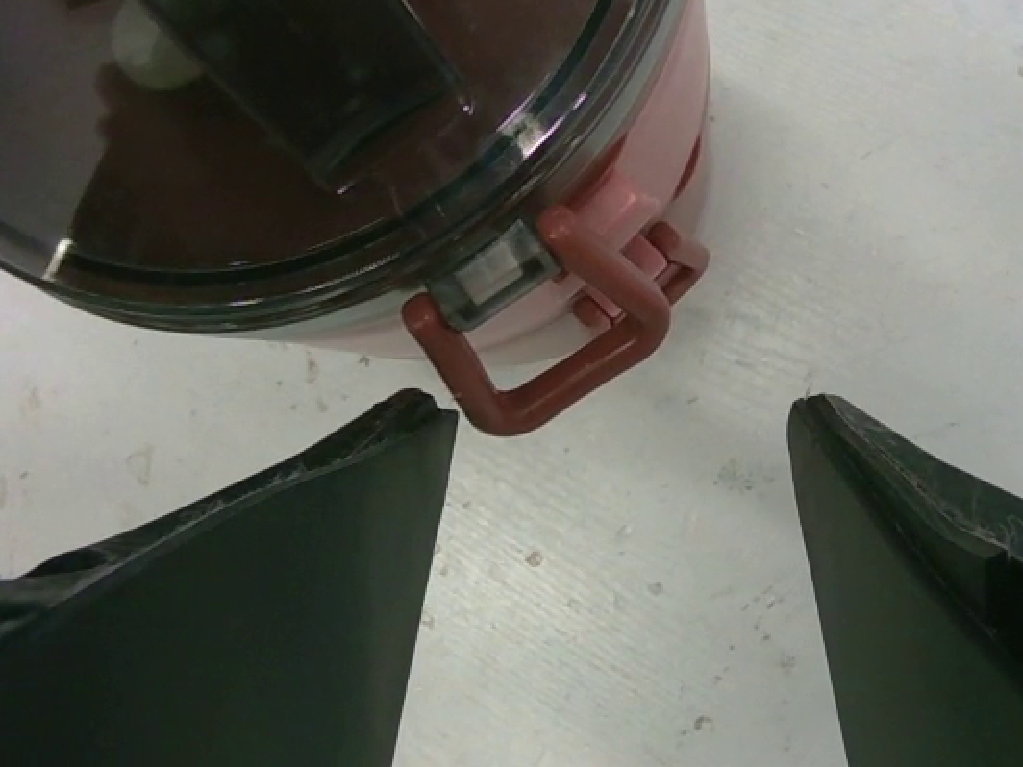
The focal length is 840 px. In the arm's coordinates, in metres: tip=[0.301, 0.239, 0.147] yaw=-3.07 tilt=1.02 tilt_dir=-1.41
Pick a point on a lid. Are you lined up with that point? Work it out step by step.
Lid: pixel (91, 98)
Going straight down, the gripper lands at: (675, 416)
Error right in the image ≈ -0.083 m
Error up in the image ≈ 0.049 m
Image right, in the arm's axes = (cos(yaw), sin(yaw)) = (cos(-3.07), sin(-3.07)) = (-0.997, -0.072)
Image up, in the arm's axes = (-sin(yaw), cos(yaw)) = (0.072, -0.997)
Move = error right × image right + error up × image up = -0.083 × (-0.997, -0.072) + 0.049 × (0.072, -0.997) = (0.086, -0.043) m
Goal = tip + move = (0.301, 0.239) + (0.086, -0.043) = (0.387, 0.196) m
Length of the move = √(0.086² + (-0.043)²) = 0.096 m
Lined up (within 0.02 m)? 0.096 ≥ 0.02, so no
